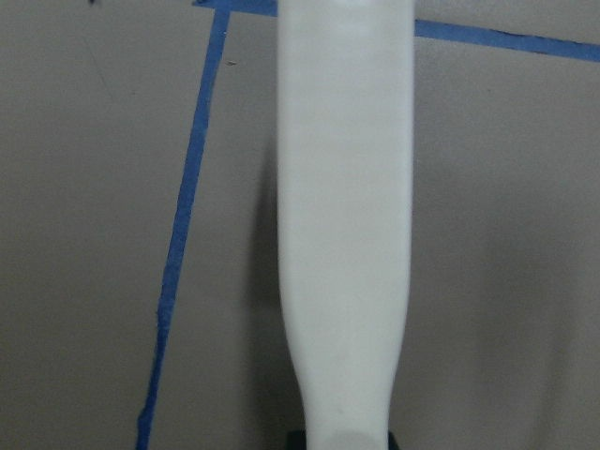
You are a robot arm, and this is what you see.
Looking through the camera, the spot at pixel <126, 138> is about 27.2 centimeters away.
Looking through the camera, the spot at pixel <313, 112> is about 11.8 centimeters away.
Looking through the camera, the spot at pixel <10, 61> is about 27.9 centimeters away.
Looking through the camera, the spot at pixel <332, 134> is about 11.8 centimeters away.
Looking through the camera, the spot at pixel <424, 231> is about 25.7 centimeters away.
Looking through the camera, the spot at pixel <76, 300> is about 27.1 centimeters away.
